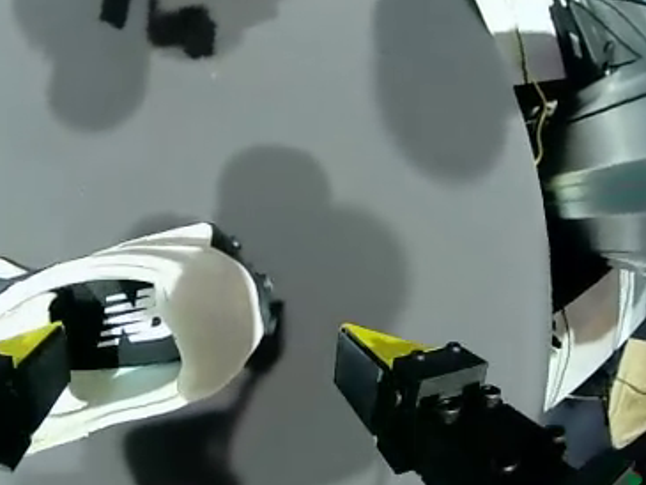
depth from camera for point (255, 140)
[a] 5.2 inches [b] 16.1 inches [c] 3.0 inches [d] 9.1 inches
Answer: [d]
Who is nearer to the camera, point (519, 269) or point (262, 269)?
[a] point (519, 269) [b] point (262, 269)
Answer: [b]
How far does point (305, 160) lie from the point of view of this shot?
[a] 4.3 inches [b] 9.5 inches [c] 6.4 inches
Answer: [b]
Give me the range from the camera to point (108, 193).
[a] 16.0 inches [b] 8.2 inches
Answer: [b]
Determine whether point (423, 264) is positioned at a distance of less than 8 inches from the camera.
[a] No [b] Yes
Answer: [a]
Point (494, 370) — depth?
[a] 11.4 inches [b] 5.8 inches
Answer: [a]
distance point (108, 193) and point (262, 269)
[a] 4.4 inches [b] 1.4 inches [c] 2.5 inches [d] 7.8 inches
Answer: [a]
